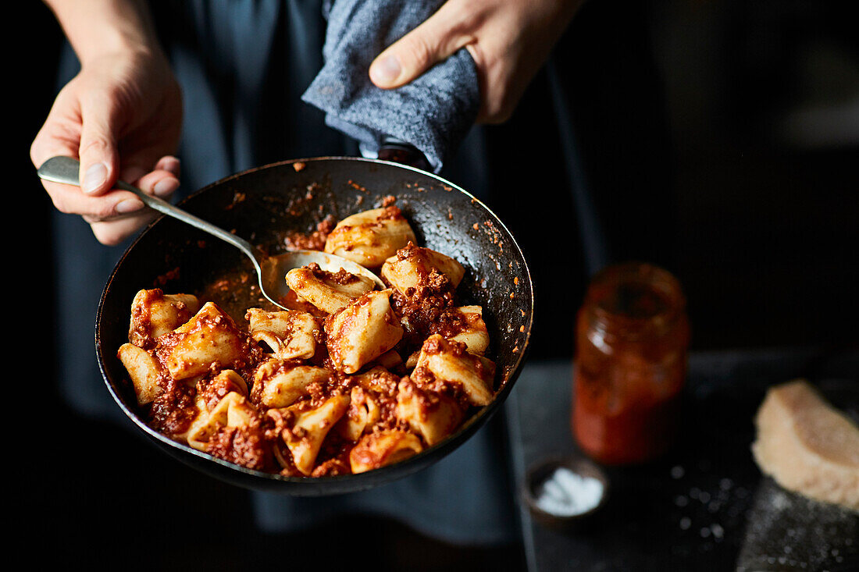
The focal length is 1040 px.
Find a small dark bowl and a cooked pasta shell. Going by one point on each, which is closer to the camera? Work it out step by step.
Small dark bowl: pixel (546, 474), depth ≈ 80.8 cm
Cooked pasta shell: pixel (370, 236), depth ≈ 60.5 cm
Depths: 60.5 < 80.8
Answer: cooked pasta shell
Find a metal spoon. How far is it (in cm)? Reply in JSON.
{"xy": [259, 259], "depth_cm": 61.9}
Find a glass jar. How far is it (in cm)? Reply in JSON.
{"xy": [629, 364], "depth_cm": 77.3}
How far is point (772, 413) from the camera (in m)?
0.807
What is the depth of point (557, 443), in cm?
86.4
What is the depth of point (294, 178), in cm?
63.8
